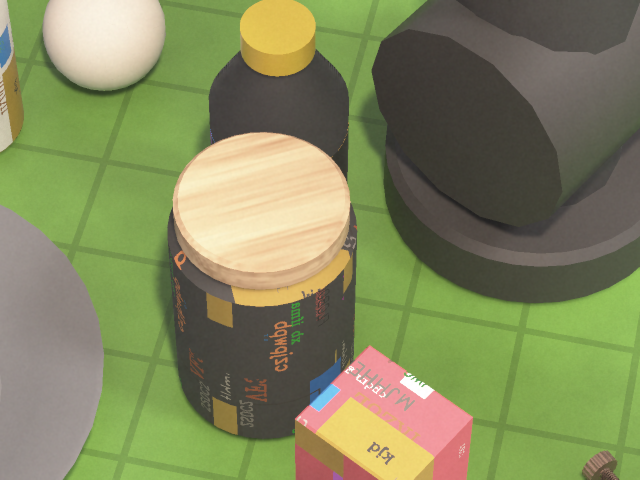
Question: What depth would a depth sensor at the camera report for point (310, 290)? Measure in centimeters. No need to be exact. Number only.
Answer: 89

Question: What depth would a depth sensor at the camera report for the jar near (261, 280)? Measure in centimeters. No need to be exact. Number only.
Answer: 88

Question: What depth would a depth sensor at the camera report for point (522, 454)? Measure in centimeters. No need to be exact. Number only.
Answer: 97

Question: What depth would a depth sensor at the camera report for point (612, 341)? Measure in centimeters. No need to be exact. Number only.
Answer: 100

